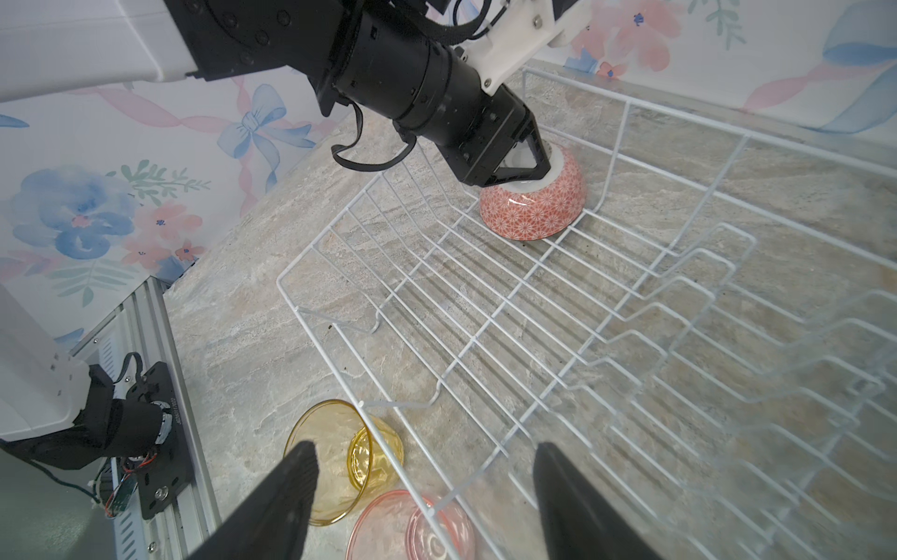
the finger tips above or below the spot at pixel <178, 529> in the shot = above
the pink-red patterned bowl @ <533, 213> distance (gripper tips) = 280 mm
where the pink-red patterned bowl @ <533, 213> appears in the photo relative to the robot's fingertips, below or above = above
